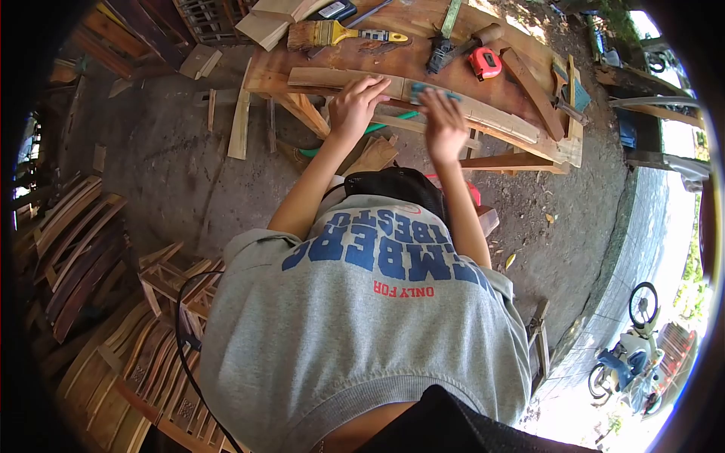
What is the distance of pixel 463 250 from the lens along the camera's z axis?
375mm

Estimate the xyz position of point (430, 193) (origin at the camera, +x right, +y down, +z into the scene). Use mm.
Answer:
(119, -68, 415)

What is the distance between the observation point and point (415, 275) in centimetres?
23.1

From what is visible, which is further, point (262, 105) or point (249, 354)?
point (262, 105)

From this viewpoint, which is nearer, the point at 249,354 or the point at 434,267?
the point at 249,354

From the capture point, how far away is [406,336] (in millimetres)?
179

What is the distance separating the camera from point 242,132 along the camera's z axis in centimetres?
112.4

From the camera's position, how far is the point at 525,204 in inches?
50.27

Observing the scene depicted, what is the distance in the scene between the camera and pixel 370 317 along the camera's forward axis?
0.184m

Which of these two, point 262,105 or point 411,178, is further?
point 262,105

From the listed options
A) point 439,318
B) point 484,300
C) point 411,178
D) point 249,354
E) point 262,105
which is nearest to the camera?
point 249,354

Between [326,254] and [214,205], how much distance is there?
1456 mm

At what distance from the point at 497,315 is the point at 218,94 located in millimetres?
1616

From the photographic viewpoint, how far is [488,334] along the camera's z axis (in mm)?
196

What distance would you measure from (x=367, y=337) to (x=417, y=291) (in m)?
0.071

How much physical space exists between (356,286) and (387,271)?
0.044 metres

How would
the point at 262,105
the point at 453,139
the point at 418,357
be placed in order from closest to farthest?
1. the point at 418,357
2. the point at 453,139
3. the point at 262,105

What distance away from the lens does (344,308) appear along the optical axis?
17.7 centimetres

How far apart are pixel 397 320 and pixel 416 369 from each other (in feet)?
0.155

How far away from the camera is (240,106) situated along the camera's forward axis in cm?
105.4

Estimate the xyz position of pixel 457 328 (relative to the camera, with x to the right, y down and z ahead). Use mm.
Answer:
(83, 90, 187)

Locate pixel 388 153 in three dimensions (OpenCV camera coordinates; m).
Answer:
(0.123, -0.416, 1.207)

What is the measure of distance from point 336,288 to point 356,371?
7.1cm
